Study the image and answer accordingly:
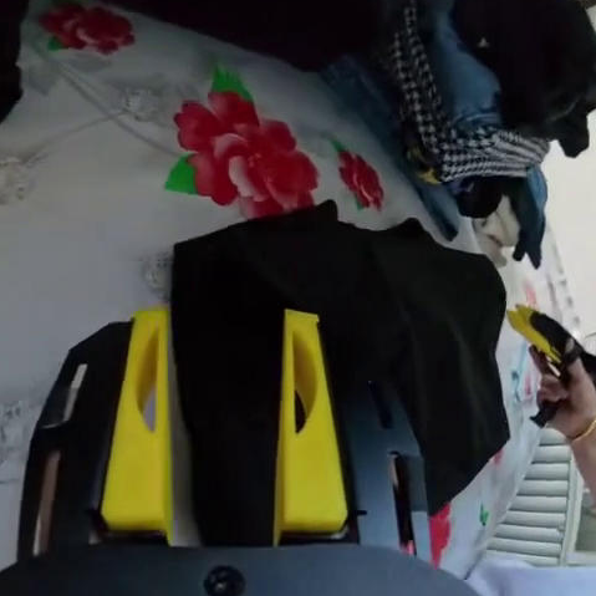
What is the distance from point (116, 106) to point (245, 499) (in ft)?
1.041

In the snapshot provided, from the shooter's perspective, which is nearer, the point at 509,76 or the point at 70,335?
the point at 70,335

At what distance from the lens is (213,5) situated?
0.899ft

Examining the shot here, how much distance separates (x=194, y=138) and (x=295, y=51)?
21.7 centimetres

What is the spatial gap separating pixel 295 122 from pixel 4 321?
367 millimetres

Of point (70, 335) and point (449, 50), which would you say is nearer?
point (70, 335)

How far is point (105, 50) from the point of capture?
238 mm

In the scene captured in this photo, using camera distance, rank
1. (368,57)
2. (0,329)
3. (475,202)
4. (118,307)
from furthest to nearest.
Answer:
(475,202), (368,57), (118,307), (0,329)

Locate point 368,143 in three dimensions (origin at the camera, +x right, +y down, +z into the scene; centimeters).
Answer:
(11.3, -23.2, 50.4)

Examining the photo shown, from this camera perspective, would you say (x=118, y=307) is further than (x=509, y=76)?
No

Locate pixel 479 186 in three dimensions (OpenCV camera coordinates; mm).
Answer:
(333, -199, 580)

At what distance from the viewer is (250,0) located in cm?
27.3

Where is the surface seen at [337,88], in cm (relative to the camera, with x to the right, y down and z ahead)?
(7.0, -31.3, 47.9)

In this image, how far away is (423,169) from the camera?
50.2cm

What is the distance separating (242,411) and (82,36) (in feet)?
1.156

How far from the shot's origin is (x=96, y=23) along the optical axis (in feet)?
0.777

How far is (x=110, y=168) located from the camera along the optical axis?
22.0 centimetres

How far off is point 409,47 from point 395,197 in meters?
0.217

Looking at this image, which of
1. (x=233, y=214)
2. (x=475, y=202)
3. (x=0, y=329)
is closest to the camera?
(x=0, y=329)

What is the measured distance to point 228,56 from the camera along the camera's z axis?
1.135 feet

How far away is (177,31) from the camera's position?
30.4 cm

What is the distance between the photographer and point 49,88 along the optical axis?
196 mm

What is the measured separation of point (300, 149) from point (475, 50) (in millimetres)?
230
